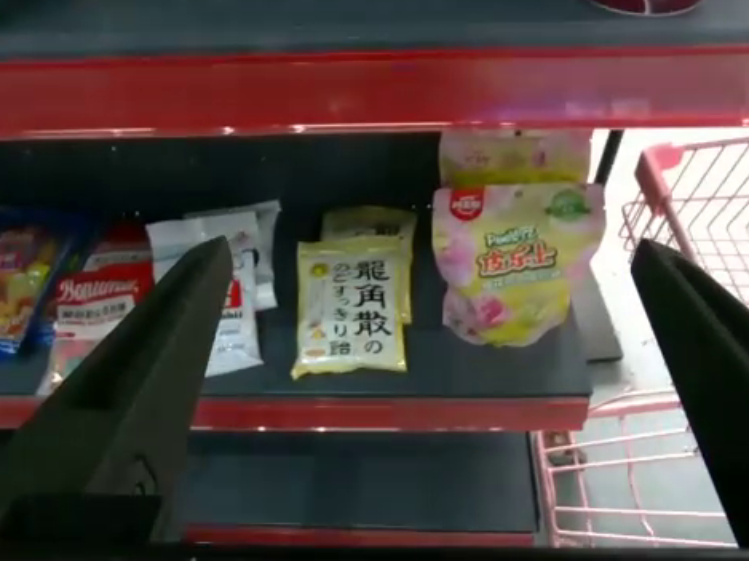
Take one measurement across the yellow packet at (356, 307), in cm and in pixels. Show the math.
Physical span ~ 12.2 cm
Edge pixels: (299, 307), (398, 307)
Span in the image = 398 - 299 = 99 px
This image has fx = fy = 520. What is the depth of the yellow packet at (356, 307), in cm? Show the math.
Depth = focal length * physical span / span in the image = 520 * 12.2 / 99 = 64.1 cm
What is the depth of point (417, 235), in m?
0.738
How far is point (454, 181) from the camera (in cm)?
58.9
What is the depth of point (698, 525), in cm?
100.3
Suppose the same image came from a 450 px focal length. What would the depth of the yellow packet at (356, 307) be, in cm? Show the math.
Depth = focal length * physical span / span in the image = 450 * 12.2 / 99 = 55.5 cm
